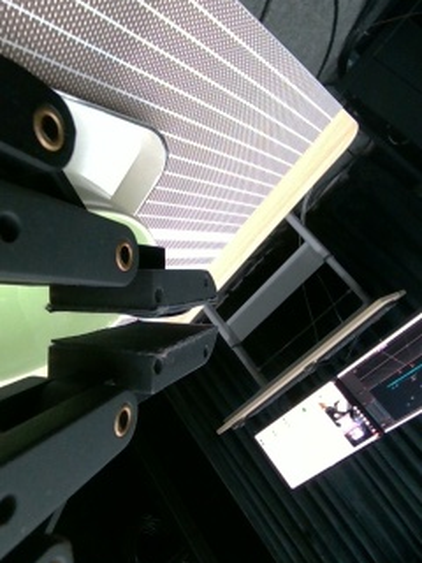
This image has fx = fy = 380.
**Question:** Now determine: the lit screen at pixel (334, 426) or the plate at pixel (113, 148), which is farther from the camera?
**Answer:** the lit screen

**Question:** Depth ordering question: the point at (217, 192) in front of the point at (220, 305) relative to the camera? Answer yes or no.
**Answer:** yes

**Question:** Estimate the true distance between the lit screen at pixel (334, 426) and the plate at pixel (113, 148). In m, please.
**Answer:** 2.03m

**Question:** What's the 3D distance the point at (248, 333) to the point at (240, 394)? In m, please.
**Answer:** 0.52m

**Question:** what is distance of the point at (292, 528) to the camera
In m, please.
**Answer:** 2.38m

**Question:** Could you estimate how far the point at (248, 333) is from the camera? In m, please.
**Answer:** 2.27m

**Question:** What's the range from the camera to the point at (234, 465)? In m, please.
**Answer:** 2.55m

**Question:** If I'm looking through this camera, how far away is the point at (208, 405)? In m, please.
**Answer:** 2.65m

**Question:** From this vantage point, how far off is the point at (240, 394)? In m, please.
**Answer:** 2.54m

